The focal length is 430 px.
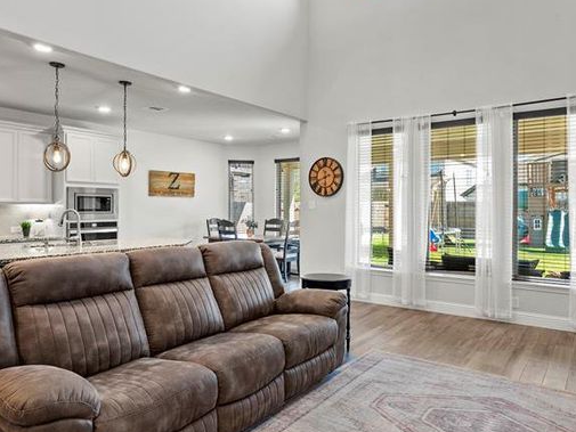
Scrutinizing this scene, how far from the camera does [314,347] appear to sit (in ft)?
9.85

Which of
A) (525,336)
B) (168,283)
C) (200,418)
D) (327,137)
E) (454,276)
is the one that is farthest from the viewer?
(327,137)

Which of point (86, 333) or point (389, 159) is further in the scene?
point (389, 159)

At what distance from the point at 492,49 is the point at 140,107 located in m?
4.68

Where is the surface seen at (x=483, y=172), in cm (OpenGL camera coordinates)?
(225, 50, -475)

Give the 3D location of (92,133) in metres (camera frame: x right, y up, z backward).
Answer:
(-2.91, 1.25, -6.85)

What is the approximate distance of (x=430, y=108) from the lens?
17.3 feet

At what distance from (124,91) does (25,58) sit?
3.79 ft

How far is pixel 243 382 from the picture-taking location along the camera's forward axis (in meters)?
2.45

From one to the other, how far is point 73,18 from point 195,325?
285 centimetres

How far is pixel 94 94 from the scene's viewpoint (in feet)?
18.3

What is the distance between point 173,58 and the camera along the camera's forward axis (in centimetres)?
462

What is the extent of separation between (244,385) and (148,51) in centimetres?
340

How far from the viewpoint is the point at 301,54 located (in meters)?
6.35

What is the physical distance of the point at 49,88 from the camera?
5.35 m

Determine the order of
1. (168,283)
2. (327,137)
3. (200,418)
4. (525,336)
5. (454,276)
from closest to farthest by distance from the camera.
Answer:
(200,418) < (168,283) < (525,336) < (454,276) < (327,137)

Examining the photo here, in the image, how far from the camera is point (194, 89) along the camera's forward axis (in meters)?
4.97

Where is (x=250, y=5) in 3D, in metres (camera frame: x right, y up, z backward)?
(-0.45, 2.67, -5.47)

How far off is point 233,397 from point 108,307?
2.87ft

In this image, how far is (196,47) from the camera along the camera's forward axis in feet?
15.9

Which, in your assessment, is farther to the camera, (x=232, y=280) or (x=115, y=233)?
(x=115, y=233)

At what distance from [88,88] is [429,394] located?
490cm

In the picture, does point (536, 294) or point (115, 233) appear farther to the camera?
point (115, 233)
